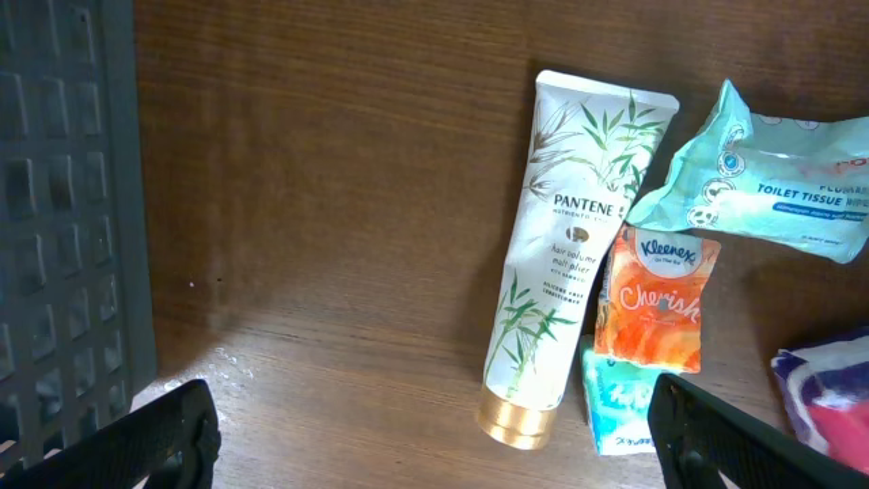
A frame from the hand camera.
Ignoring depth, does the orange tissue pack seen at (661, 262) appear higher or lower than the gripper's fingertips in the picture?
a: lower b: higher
b: higher
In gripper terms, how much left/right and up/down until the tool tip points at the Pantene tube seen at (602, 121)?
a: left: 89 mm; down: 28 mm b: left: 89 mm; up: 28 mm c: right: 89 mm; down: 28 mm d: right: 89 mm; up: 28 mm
d: right: 89 mm; up: 28 mm
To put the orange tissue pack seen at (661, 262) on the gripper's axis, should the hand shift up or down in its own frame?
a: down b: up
a: down
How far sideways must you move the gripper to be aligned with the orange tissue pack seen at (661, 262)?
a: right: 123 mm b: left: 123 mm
a: right: 123 mm
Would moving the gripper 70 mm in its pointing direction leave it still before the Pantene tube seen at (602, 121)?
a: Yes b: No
a: Yes
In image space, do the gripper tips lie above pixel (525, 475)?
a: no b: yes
b: yes
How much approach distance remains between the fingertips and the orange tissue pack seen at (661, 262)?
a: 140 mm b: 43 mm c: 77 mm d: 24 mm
a: 140 mm
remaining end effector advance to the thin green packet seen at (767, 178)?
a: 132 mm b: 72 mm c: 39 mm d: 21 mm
a: 132 mm
